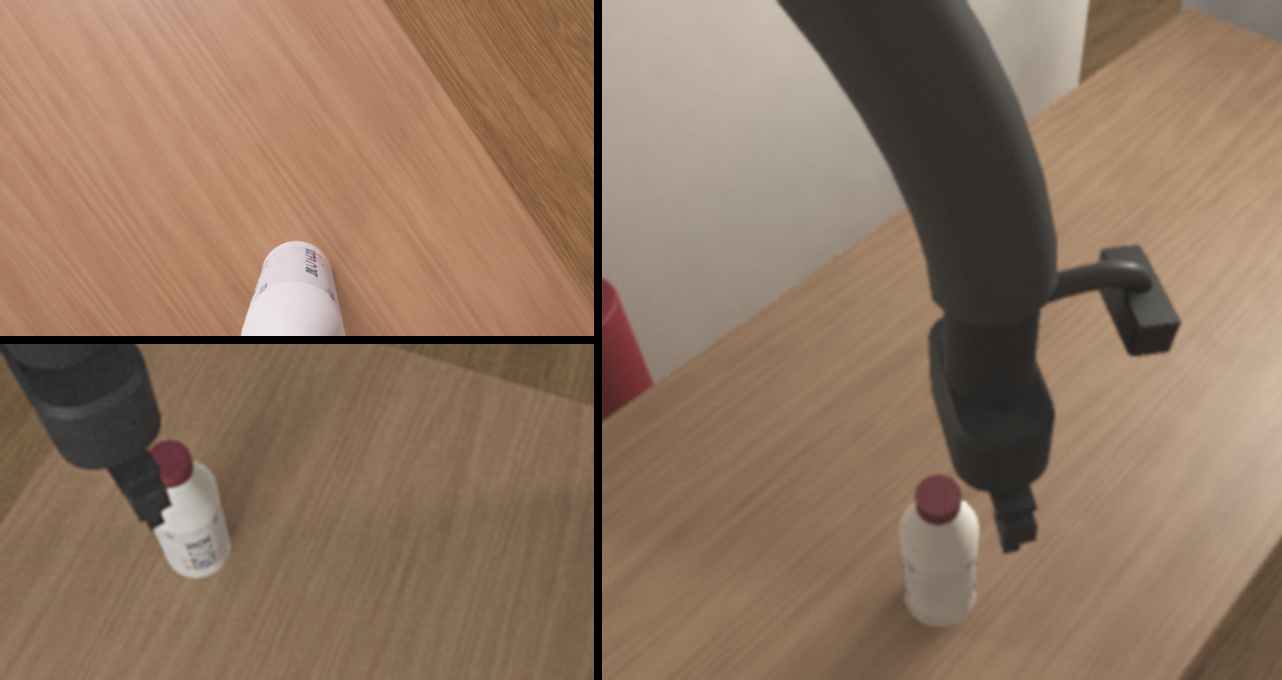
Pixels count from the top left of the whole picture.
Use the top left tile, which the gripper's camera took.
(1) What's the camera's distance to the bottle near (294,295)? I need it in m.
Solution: 0.194 meters
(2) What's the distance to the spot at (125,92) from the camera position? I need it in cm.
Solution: 28.9 centimeters
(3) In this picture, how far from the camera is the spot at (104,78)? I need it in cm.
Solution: 28.8 centimeters
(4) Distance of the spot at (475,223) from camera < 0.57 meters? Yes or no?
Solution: yes
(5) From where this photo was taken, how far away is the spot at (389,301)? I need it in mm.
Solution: 297 millimeters
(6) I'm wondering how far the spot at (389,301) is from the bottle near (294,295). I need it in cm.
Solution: 13.1 centimeters
